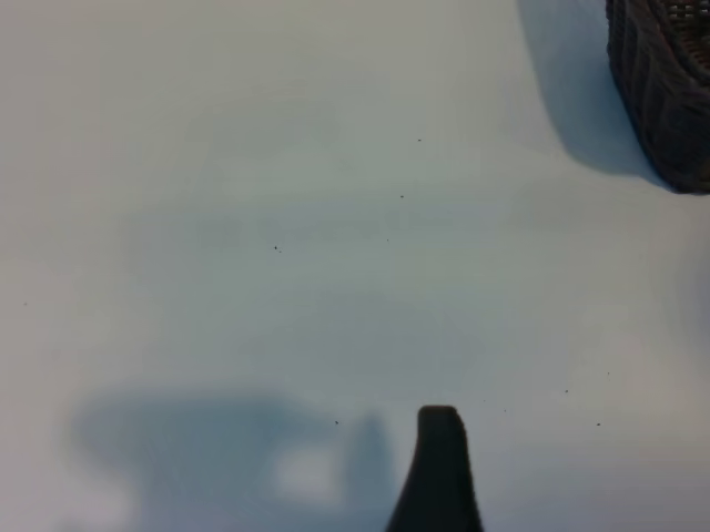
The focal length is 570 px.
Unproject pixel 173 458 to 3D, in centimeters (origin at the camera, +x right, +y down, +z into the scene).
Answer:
(-9.3, 10.3, 28.5)

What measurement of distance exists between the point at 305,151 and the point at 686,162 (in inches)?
9.09

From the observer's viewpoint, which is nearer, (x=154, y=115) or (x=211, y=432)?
(x=211, y=432)

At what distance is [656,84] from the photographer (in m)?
0.328

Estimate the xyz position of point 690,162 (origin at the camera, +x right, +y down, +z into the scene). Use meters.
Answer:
(0.190, -0.052, 0.334)

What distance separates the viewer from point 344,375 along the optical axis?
306 mm

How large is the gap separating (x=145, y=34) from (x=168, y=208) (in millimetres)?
163

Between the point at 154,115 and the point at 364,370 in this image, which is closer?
the point at 364,370

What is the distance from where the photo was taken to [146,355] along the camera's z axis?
31.2 cm

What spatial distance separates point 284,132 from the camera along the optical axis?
38.8cm

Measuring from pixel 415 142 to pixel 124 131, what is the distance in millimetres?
196

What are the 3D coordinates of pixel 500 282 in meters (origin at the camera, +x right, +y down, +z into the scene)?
(0.080, 0.018, 0.333)

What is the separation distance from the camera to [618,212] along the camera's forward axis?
35.7 centimetres

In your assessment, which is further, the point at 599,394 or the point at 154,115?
the point at 154,115

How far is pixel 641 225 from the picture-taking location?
1.156ft

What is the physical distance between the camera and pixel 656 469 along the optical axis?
28.3 centimetres

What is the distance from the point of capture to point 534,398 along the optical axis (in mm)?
300

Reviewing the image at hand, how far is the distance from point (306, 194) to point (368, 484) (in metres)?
0.176

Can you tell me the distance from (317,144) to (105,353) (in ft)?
0.596

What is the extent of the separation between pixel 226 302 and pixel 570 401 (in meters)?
0.194

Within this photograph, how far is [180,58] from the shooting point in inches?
16.67
